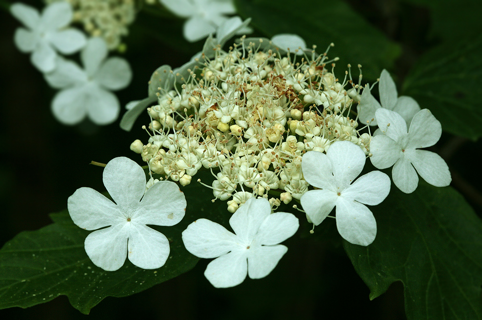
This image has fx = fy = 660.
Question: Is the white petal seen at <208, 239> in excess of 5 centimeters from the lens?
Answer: Yes

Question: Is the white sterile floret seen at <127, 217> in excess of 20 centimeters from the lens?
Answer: No

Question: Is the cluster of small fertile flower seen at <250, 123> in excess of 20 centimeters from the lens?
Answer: No

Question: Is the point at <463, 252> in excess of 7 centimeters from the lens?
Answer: Yes

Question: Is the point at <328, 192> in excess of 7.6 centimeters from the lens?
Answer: Yes

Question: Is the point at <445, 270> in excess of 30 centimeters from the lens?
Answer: No

